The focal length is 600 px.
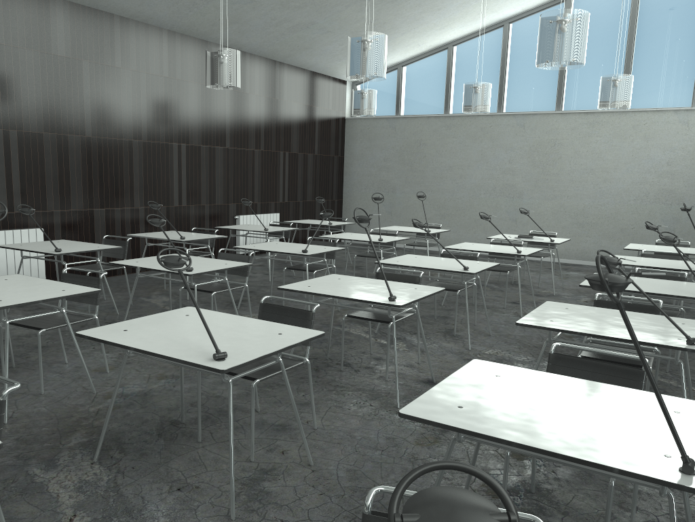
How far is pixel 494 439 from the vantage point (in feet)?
5.73

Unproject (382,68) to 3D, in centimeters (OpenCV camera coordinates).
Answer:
(31, -169, 531)

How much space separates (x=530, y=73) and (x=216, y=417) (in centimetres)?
916

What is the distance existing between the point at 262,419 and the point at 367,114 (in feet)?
19.8

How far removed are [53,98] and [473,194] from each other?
7.05 m

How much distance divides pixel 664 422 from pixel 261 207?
8806 mm

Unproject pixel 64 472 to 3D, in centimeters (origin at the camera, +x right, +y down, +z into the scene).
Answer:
(-131, 98, 278)

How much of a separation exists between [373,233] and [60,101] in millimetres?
4029

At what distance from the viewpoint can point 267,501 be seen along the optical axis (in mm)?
2603

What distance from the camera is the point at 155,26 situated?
8.01 m

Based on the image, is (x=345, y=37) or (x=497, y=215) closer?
(x=345, y=37)

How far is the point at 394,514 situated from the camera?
2.27ft

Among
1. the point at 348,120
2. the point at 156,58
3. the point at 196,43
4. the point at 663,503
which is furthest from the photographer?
the point at 348,120

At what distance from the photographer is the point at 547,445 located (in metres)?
1.70

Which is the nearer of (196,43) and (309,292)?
(309,292)

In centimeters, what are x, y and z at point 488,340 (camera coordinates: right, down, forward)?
(122, 69, 522)

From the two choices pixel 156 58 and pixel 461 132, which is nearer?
pixel 156 58

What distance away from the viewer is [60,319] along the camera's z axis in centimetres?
392

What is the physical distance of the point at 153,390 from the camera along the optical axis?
3827mm

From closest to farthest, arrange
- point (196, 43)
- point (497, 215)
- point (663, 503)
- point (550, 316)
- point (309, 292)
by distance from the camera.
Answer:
point (663, 503) < point (550, 316) < point (309, 292) < point (196, 43) < point (497, 215)

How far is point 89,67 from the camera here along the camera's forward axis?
7210 mm

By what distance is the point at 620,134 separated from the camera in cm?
968

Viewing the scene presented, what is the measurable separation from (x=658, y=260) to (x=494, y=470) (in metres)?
3.85
